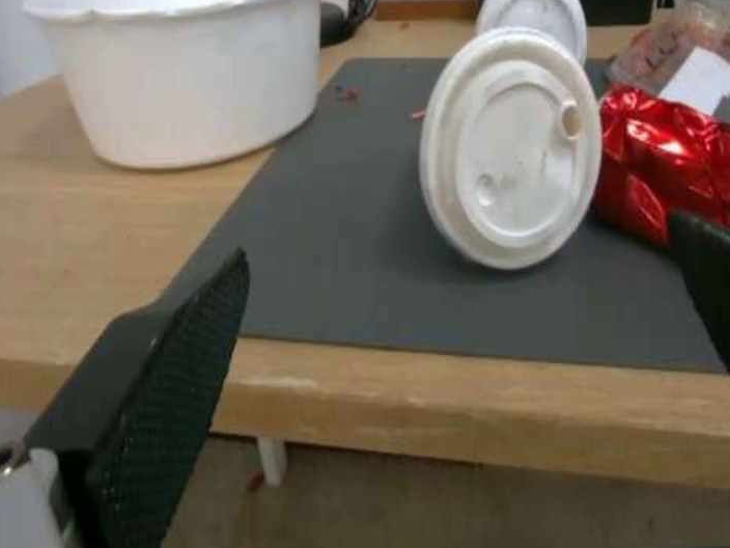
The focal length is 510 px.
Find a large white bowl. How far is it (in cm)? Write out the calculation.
Pixel: (179, 61)
Opposite edges: (64, 81), (320, 48)
Size in the image = sqrt((320 - 64)**2 + (81 - 48)**2) = 258 px
Real size ~ 18.7 cm
Depth = focal length * real size / size in the image = 510 * 18.7 / 258 = 37.0 cm
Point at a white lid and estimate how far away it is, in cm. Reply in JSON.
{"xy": [510, 146], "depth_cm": 23.4}
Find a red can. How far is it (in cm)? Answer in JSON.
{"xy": [723, 170], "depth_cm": 24.8}
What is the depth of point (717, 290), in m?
0.100
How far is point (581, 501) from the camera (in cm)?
105.2
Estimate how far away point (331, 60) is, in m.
0.611
